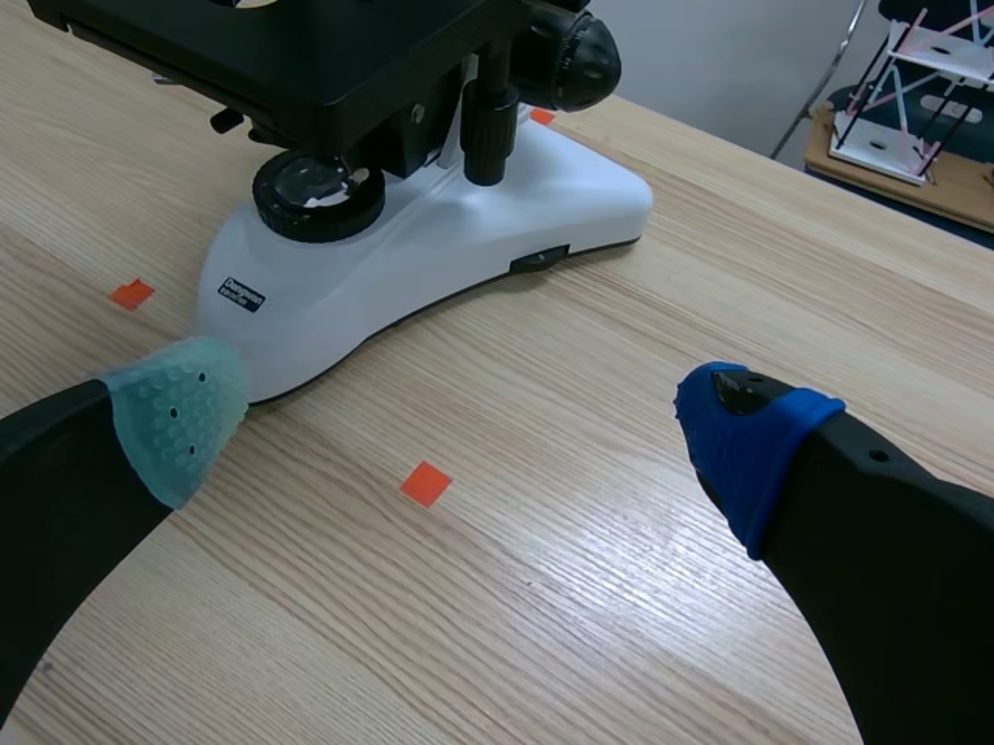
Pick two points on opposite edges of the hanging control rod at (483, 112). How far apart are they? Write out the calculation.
True span: about 2.5 cm
Opposite edges: (461, 111), (515, 114)
Span in the image = sqrt((515 - 461)^2 + (114 - 111)^2) = 54 px
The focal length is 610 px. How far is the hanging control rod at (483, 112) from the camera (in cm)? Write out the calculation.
Depth = focal length * true span / span in the image = 610 * 2.5 / 54 = 28.2 cm
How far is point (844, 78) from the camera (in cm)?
123.7
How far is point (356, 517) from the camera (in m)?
0.295
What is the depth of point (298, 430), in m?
0.319
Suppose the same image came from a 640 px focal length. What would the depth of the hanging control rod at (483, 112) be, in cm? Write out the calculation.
Depth = focal length * true span / span in the image = 640 * 2.5 / 54 = 29.6 cm
